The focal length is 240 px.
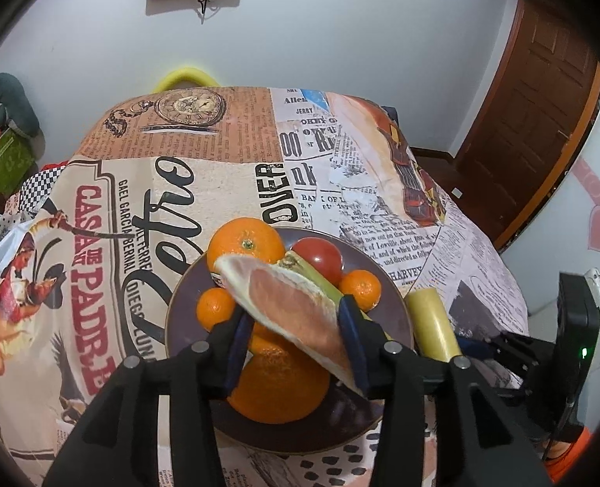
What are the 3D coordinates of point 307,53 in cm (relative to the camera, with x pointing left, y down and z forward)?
(-3.7, -92.7, 90.1)

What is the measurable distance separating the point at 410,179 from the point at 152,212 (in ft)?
1.23

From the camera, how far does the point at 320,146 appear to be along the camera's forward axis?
14.15 inches

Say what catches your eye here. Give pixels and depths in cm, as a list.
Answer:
- large orange (278, 383): 10.8 cm
- dark plate (179, 305): 16.3 cm
- tomato (319, 255): 17.8 cm
- pale pink-fleshed fruit wedge (292, 308): 10.7 cm

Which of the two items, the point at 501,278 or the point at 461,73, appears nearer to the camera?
the point at 501,278

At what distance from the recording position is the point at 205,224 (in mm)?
249

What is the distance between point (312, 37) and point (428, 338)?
125.5cm

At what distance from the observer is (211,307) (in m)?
0.15

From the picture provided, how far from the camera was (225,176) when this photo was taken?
0.30 metres

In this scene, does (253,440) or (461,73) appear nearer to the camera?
(253,440)

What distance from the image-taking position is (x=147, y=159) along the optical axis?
0.27 metres

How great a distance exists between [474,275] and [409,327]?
156 mm

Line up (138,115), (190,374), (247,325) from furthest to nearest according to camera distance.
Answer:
(138,115) > (247,325) > (190,374)

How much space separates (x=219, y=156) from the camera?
1.026 ft

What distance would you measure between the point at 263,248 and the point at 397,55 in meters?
1.48

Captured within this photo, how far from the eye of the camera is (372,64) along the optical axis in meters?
1.01

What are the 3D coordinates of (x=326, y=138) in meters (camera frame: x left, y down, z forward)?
(-0.043, -0.174, 0.368)

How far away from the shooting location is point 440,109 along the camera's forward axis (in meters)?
1.38
